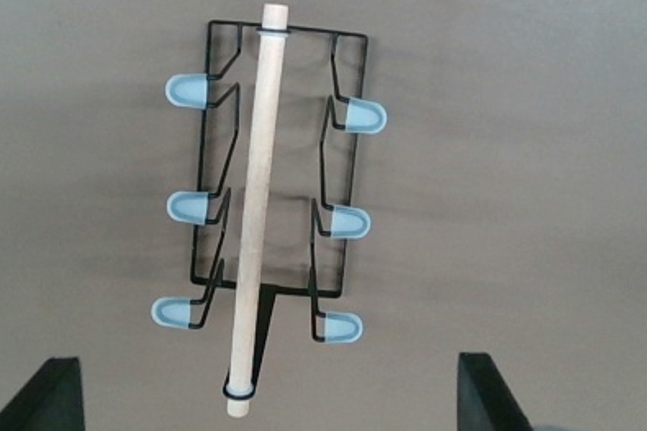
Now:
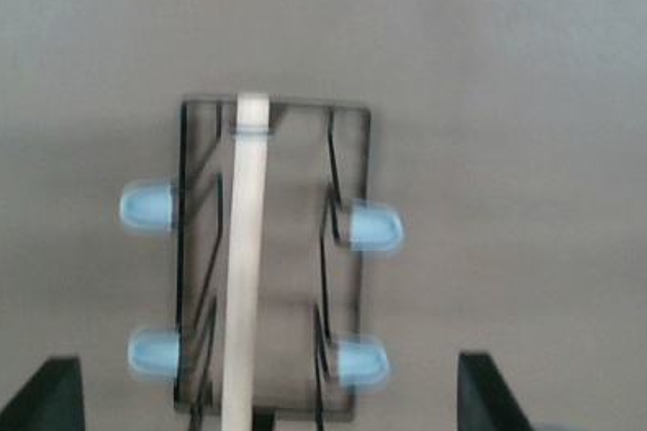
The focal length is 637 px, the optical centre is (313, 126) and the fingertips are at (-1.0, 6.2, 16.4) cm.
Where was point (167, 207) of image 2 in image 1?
[203, 88]
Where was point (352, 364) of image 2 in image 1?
[343, 222]
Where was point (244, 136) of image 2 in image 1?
[267, 31]
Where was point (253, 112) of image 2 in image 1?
[274, 18]
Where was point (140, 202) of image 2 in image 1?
[181, 85]
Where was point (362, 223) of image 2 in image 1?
[356, 111]
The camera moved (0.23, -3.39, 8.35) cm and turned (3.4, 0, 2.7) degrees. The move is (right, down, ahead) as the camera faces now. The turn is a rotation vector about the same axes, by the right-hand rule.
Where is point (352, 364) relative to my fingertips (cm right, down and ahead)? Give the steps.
In image 1: (343, 222)
Lens distortion: small
Without the rotation = (343, 222) rotated by (-3.4, 0, -2.7) degrees = (349, 259)
Parallax in y = 259 - 364 = -105 px
Pixels from centre = 259 - 126 = 133 px
Depth = (focal length × move down - pixels from centre × move ahead) / parallax = (637 × (-3.39) - 133 × 8.35) / (-105) = (-2159.43 - 1110.55) / (-105) = -3269.98 / (-105) = 31.1 cm
Right of the camera = (x - centre x) × depth / focal length = (352 - 313) × 31.1 / 637 = 1.9 cm
Down from the camera = (y - centre y) × depth / focal length = (364 - 126) × 31.1 / 637 = 11.6 cm
Offset = (right, down, depth) - fingertips = (1.9, 11.6, 31.1) - (-1.0, 6.2, 16.4) = (2.9, 5.4, 14.7) cm
Would the fingertips close on that exact spot? no
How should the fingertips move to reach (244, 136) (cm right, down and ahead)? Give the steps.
In image 1: (267, 31)
Lens distortion: small
Without the rotation = (267, 31) rotated by (-3.4, 0, -2.7) degrees = (264, 72)
Parallax in y = 72 - 136 = -64 px
Pixels from centre = 72 - 126 = -54 px
Depth = (focal length × move down - pixels from centre × move ahead) / parallax = (637 × (-3.39) - (-54) × 8.35) / (-64) = (-2159.43 - (-450.9)) / (-64) = -1708.53 / (-64) = 26.7 cm
Right of the camera = (x - centre x) × depth / focal length = (244 - 313) × 26.7 / 637 = -2.9 cm
Down from the camera = (y - centre y) × depth / focal length = (136 - 126) × 26.7 / 637 = 0.4 cm
Offset = (right, down, depth) - fingertips = (-2.9, 0.4, 26.7) - (-1.0, 6.2, 16.4) = (-1.9, -5.8, 10.3) cm
Would the fingertips close on that exact spot? no
